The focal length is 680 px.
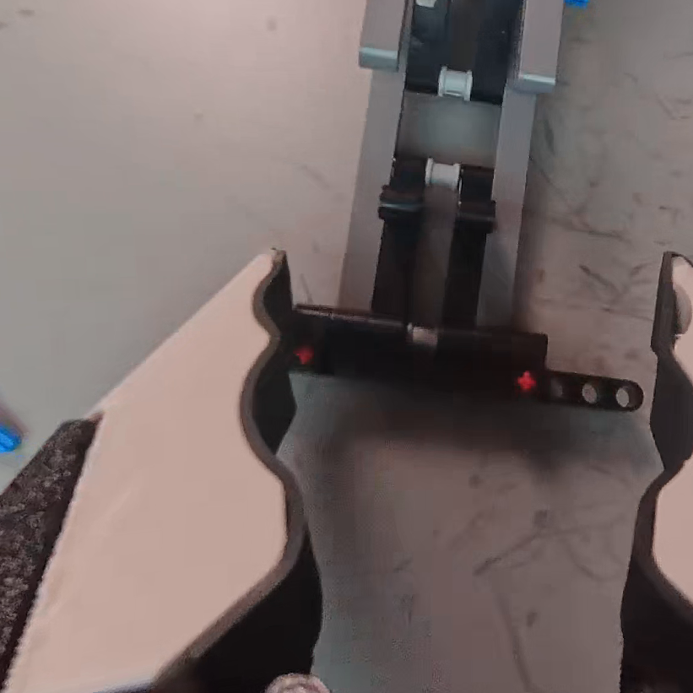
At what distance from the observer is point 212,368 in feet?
0.348

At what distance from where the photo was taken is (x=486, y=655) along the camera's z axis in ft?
0.487

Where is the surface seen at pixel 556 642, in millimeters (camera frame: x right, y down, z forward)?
(49, 66, 147)

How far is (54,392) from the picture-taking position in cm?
17.1

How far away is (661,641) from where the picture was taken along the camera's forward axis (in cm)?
6.9

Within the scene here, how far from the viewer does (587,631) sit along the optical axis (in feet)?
0.482

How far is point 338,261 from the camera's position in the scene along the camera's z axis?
0.172 meters

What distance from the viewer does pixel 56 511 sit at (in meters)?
0.086

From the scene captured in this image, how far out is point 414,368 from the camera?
0.492 ft

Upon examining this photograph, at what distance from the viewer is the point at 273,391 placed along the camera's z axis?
0.346 ft
